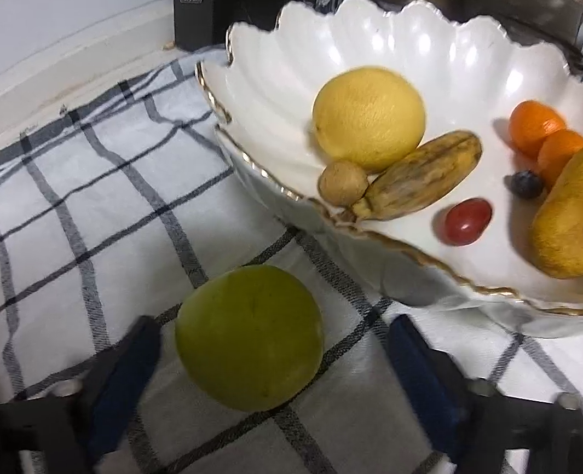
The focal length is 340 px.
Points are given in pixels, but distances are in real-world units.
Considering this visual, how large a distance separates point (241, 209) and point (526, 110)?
197mm

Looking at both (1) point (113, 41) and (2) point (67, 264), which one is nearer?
(2) point (67, 264)

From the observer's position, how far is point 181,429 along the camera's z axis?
0.108 metres

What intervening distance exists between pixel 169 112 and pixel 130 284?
0.493ft

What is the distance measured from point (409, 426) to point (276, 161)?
12.7 centimetres

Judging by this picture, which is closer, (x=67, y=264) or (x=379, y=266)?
(x=379, y=266)

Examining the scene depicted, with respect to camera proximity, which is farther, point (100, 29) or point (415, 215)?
point (100, 29)

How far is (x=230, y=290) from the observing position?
96 millimetres

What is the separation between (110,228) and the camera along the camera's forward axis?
0.170 metres

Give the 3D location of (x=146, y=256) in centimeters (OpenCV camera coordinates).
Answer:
(-7.2, 1.0, 15.8)

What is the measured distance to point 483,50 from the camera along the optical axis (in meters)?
0.223

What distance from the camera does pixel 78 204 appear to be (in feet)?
0.601

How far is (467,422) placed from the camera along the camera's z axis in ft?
0.207

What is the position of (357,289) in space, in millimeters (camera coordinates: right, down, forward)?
(29, 23, 145)

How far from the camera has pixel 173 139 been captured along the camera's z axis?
0.219 meters

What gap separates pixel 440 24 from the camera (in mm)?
229

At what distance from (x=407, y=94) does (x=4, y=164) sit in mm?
319

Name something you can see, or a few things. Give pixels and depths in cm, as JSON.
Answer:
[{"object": "checked cloth", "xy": [50, 233], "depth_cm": 16.9}, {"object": "white bowl", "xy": [460, 58], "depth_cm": 23.2}, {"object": "green fruit", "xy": [249, 345], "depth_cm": 8.9}]
